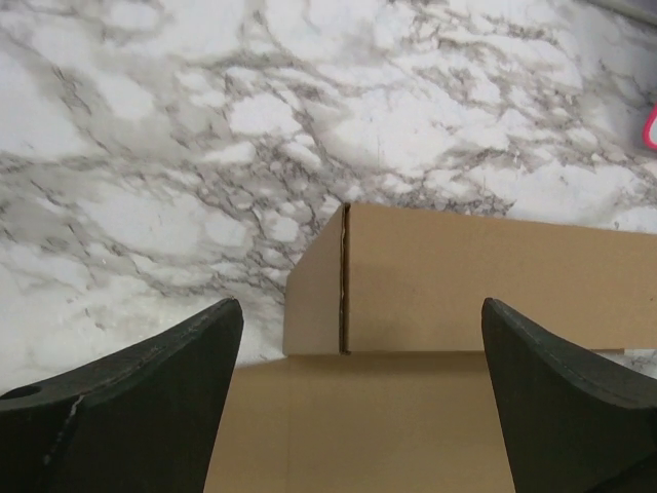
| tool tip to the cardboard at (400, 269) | 0.04 m |
